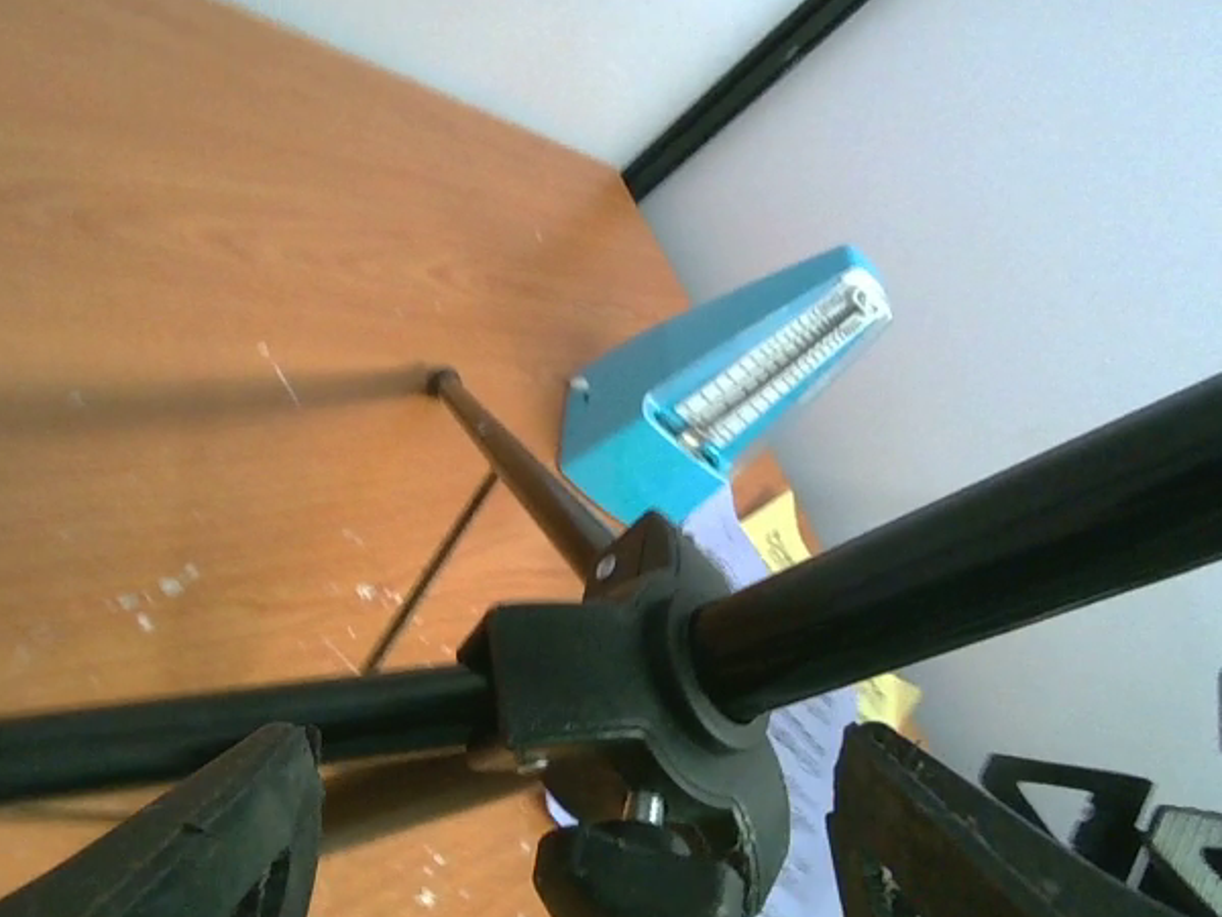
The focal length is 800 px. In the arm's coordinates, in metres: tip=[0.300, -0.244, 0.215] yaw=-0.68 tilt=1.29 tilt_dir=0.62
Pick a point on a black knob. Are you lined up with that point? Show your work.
Black knob: at (626, 891)
Where the gripper would land if it went straight down: below the picture
Error right in the picture ≈ 0.014 m
Error up in the picture ≈ -0.009 m (measured in the arm's xy plane; from this camera angle, the point appears above the landing spot)
Picture right, in the arm's axes = (cos(yaw), sin(yaw)) = (cos(-0.68), sin(-0.68)) = (0.778, -0.629)
Picture up, in the arm's axes = (-sin(yaw), cos(yaw)) = (0.629, 0.778)
Move = error right × picture right + error up × picture up = 0.014 × (0.778, -0.629) + (-0.009) × (0.629, 0.778) = (0.005, -0.016) m
Goal = tip + move = (0.300, -0.244) + (0.005, -0.016) = (0.305, -0.260) m
Distance to move = √(0.005² + (-0.016)²) = 0.017 m
Lined up (within 0.02 m)? 0.017 < 0.02, so yes
